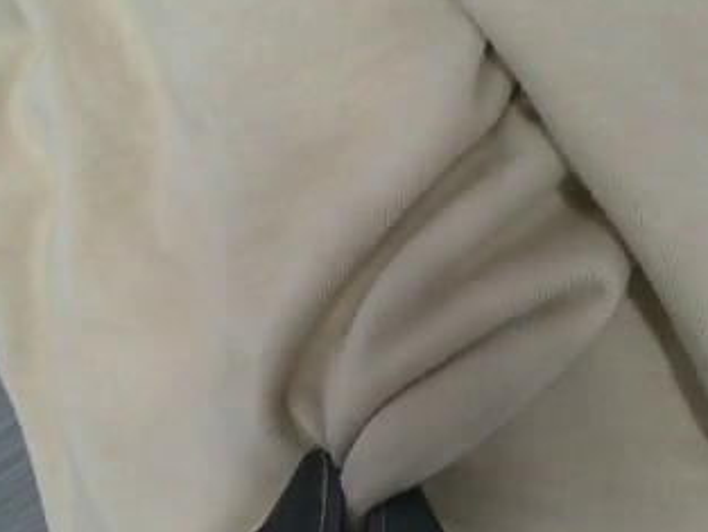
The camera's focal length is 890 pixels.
Identify the one closer to the camera: the tan t-shirt at pixel [460, 318] or the surface at [73, 241].
Answer:
The tan t-shirt at pixel [460, 318] is closest.
Depth of the surface at [600, 164] from the viewer? No need to be exact.
Answer:
Approximately 5 in.
What's the distance between the surface at [600, 164] and the tan t-shirt at pixel [460, 318]? No need to be exact.
Answer:
1 in
Checking: how far is the surface at [213, 118] from my camera right now? No need to be exact.
Answer:
Roughly 5 in.
Measure the straight-line distance from the surface at [374, 170] to the surface at [213, 118]. No need to be exact.
Answer:
Somewhere around 1 in.
